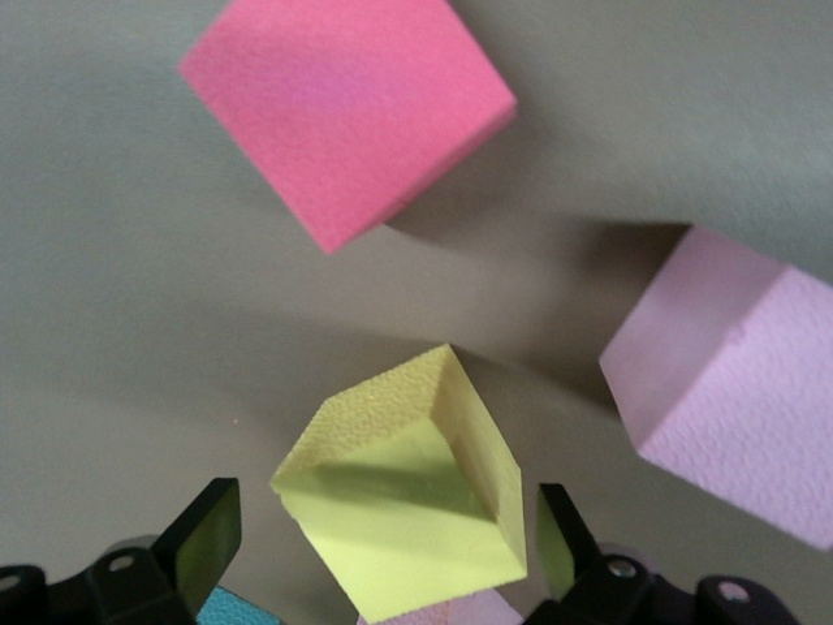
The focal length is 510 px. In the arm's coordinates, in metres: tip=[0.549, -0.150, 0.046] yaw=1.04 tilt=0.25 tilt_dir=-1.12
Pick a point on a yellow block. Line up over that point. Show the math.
Yellow block: at (410, 501)
Going straight down, the gripper lands at: (388, 508)
Error right in the picture ≈ 0.008 m
Error up in the picture ≈ 0.010 m
Picture right, in the arm's axes = (cos(yaw), sin(yaw)) = (cos(1.04), sin(1.04)) = (0.506, 0.862)
Picture up, in the arm's axes = (-sin(yaw), cos(yaw)) = (-0.862, 0.506)
Move = error right × picture right + error up × picture up = 0.008 × (0.506, 0.862) + 0.010 × (-0.862, 0.506) = (-0.005, 0.012) m
Goal = tip + move = (0.549, -0.150) + (-0.005, 0.012) = (0.544, -0.138) m
Distance to move = √((-0.005)² + 0.012²) = 0.013 m
Lined up before the move (within 0.02 m)? 0.013 < 0.02, so yes
